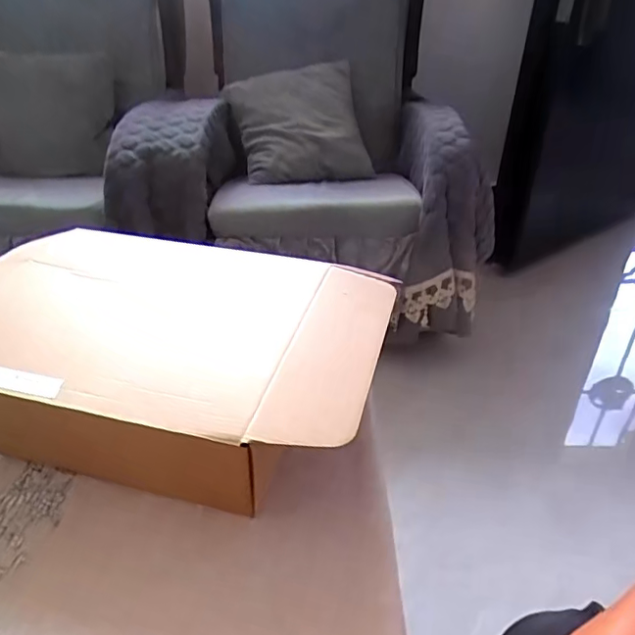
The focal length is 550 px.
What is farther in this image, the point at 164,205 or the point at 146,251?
the point at 164,205

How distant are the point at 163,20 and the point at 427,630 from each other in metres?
1.749

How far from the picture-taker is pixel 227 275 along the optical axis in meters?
0.679

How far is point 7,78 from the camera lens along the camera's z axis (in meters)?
1.434

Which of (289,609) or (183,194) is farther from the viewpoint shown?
(183,194)

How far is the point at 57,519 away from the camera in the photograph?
0.424 meters

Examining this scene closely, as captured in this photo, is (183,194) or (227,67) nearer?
(183,194)

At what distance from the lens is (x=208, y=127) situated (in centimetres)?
131.9

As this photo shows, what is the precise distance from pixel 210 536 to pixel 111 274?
368 mm

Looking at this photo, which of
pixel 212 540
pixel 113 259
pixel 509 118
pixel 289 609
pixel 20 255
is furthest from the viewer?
pixel 509 118

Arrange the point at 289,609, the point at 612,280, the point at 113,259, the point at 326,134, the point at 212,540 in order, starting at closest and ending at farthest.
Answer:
1. the point at 289,609
2. the point at 212,540
3. the point at 113,259
4. the point at 326,134
5. the point at 612,280

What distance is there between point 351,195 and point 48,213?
0.708 m

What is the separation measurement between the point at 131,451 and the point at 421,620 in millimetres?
673

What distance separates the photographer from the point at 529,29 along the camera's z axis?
1.422 meters

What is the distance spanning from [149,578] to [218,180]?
119.1 cm

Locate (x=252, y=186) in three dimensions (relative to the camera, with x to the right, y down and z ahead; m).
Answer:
(-0.176, -0.353, 1.483)

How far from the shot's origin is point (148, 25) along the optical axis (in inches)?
65.27

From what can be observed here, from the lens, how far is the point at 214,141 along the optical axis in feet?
4.480

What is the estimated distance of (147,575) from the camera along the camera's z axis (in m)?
0.388

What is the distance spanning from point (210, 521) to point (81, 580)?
0.095 metres

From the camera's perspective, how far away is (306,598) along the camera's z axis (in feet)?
1.234

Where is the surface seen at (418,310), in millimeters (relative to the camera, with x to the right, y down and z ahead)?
(245, -18, 1328)

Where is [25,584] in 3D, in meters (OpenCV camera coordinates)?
(-0.201, 0.185, 0.380)
